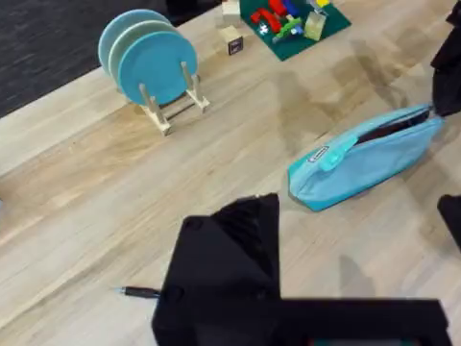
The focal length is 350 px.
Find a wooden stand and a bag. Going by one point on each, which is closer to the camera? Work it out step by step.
Wooden stand: pixel (160, 113), depth ≈ 49.5 cm
Bag: pixel (365, 155), depth ≈ 43.4 cm
Compare the depths: 43.4 < 49.5
Closer: bag
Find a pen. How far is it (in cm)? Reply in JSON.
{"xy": [141, 292], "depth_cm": 42.4}
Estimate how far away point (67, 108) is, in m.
0.52
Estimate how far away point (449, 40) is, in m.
0.44
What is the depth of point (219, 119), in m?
0.54
